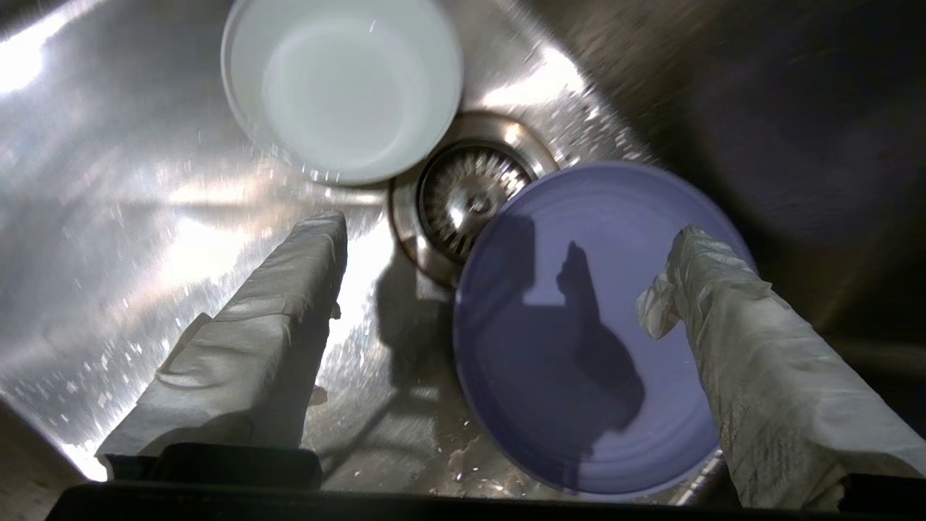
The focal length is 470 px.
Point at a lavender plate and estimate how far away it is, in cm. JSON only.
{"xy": [583, 391], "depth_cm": 29.0}
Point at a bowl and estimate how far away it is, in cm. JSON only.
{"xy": [342, 67], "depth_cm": 24.5}
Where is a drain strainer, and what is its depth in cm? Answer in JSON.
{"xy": [490, 158], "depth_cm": 29.9}
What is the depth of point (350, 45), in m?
0.24
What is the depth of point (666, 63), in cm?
26.6
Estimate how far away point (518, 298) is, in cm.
28.8
